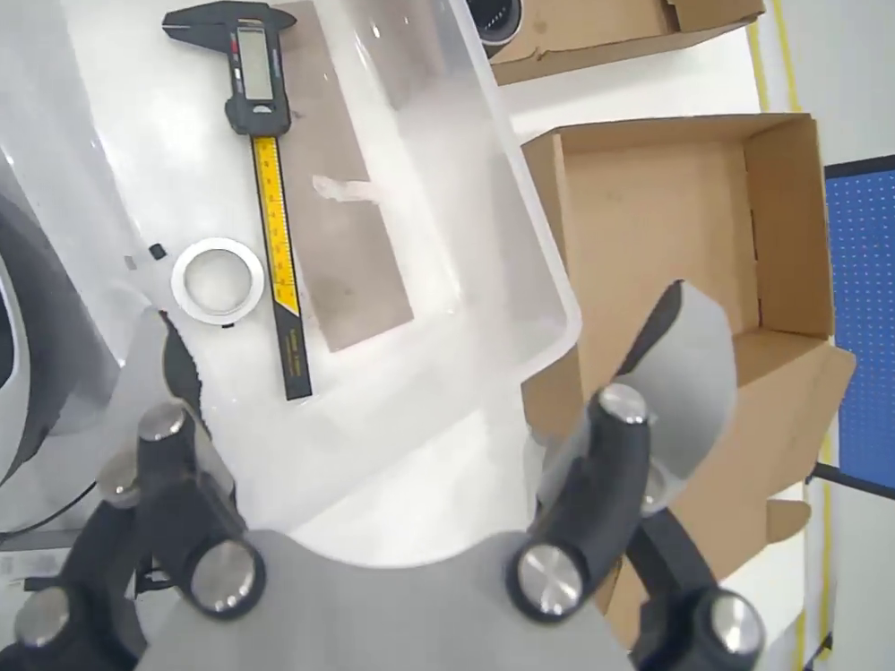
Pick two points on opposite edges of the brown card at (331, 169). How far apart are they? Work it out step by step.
Physical size ≈ 5.4 cm
Opposite edges: (285, 185), (363, 159)
Size in pixels = √((363 − 285)² + (185 − 159)²) = 82 px
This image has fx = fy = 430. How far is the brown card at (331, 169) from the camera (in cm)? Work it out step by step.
Depth = focal length × physical size / size in pixels = 430 × 5.4 / 82 = 28.3 cm
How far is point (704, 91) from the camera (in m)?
0.40
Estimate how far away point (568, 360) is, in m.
0.28
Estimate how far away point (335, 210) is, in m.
0.27
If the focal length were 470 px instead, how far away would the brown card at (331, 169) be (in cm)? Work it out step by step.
Depth = focal length × physical size / size in pixels = 470 × 5.4 / 82 = 31.0 cm
